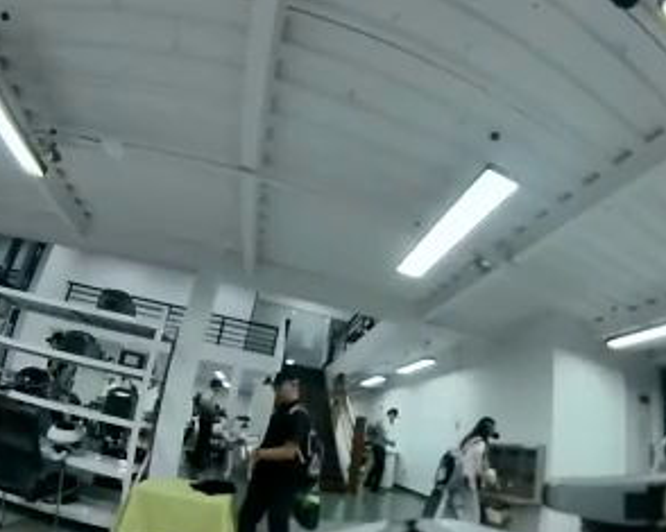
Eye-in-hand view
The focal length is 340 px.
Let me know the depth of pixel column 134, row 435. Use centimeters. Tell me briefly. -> Measured from the camera, pixel column 134, row 435 is 243.7 centimeters away.
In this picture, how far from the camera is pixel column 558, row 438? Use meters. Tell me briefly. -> From the lens, pixel column 558, row 438 is about 2.778 meters away.
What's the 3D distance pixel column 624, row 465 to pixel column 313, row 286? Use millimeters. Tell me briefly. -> Measured point to point, pixel column 624, row 465 and pixel column 313, row 286 are 4552 millimeters apart.
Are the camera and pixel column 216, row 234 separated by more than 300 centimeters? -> yes
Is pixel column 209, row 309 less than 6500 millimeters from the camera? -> yes
